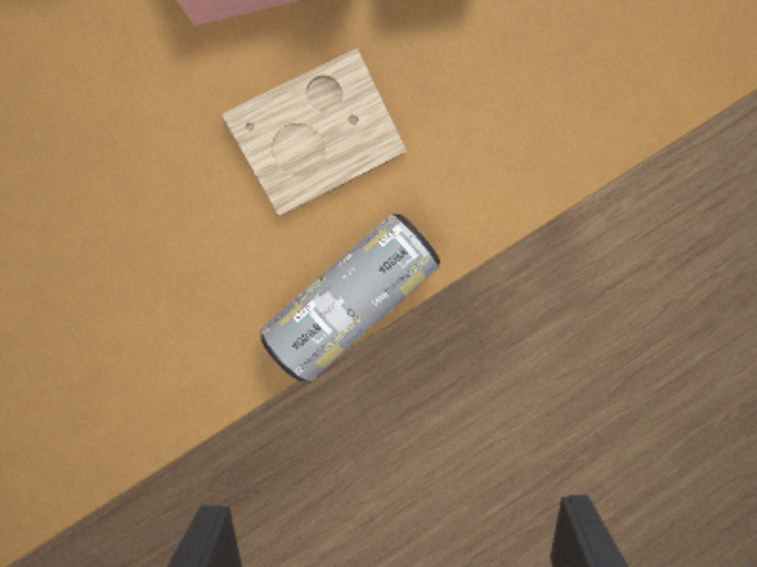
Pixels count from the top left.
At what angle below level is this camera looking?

82 deg

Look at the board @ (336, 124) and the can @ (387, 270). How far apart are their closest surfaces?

38 mm

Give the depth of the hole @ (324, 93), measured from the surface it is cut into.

8 mm

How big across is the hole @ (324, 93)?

25 mm

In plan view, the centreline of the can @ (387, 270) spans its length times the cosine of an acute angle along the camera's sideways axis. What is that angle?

41 deg

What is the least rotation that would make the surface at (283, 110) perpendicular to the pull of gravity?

0 deg

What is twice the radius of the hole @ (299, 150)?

38 mm

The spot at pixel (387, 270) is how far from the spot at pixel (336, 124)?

116 mm

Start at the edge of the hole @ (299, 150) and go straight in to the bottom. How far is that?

3 mm

